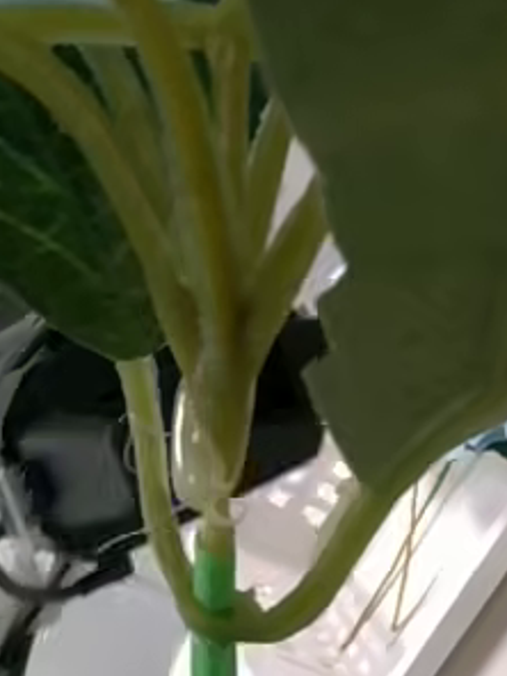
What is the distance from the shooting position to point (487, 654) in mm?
580

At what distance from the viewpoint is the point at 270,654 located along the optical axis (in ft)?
2.089

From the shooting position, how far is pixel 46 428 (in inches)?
11.58

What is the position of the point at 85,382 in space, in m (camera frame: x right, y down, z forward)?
(-0.055, 0.015, 0.292)

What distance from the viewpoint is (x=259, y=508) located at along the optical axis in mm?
822

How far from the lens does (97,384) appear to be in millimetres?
292

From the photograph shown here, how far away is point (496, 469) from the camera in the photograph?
66.3 cm

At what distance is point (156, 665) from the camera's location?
2.603m

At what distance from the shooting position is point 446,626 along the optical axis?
0.576 m

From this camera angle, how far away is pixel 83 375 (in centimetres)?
29.2
